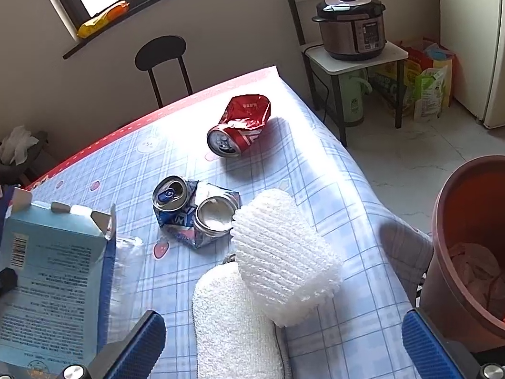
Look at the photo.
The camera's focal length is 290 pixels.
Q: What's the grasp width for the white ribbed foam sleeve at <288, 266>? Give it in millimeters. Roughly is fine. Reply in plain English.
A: 72 mm, roughly.
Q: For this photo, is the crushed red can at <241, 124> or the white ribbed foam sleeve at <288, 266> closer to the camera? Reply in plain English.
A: The white ribbed foam sleeve is nearer the lens.
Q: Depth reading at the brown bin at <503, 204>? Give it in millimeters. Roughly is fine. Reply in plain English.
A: That's 363 mm.
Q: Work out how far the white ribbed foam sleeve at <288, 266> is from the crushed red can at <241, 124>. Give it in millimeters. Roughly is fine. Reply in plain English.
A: Best guess: 254 mm.
